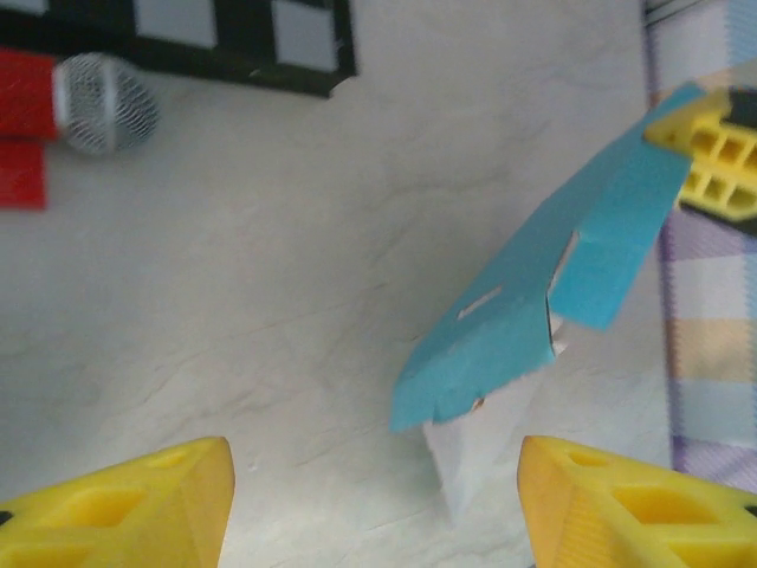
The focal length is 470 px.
Q1. how much to move the arm left or right and up or down so it lines up with the red microphone at (71, 107)
a: 14 centimetres right and 5 centimetres down
b: 14 centimetres left and 5 centimetres down
c: 14 centimetres left and 5 centimetres up
d: 14 centimetres right and 5 centimetres up
A1. c: 14 centimetres left and 5 centimetres up

Q2. Is the red microphone at (71, 107) beyond where the jaws end up after a 30 centimetres advance along their pointing direction?
a: No
b: Yes
A2. a: No

